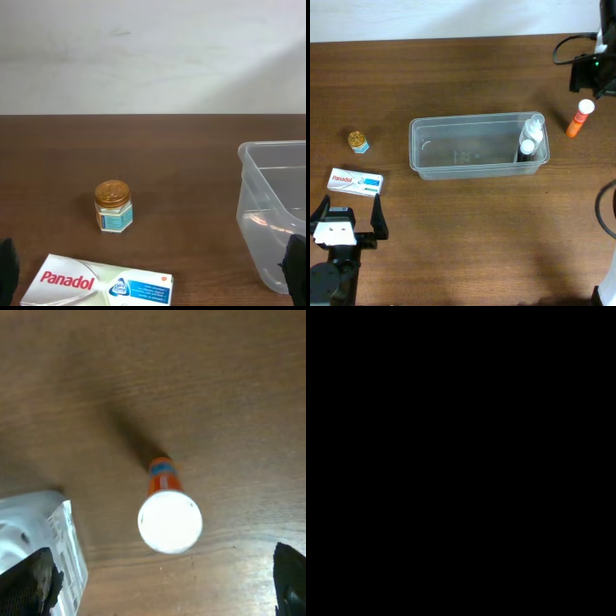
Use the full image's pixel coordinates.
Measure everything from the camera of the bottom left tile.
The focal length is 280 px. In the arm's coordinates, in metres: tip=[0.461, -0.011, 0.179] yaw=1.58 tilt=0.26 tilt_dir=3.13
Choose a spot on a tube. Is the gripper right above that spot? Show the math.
Tube: pixel (170, 518)
Spot straight below the gripper: (152, 511)
Offset right in the image: about 0.010 m
Offset up in the image: about -0.004 m
Image right, in the arm's axes = (cos(yaw), sin(yaw)) = (cos(1.58), sin(1.58)) = (-0.009, 1.000)
Image up, in the arm's axes = (-sin(yaw), cos(yaw)) = (-1.000, -0.009)
Move = offset right * image right + offset up * image up = 0.010 * (-0.009, 1.000) + (-0.004) * (-1.000, -0.009) = (0.004, 0.010) m
Goal = tip + move = (0.461, -0.011) + (0.004, 0.010) = (0.465, -0.001) m
Distance to move = sqrt(0.004^2 + 0.010^2) = 0.011 m
Lined up (within 0.02 m)? 0.011 < 0.02, so yes
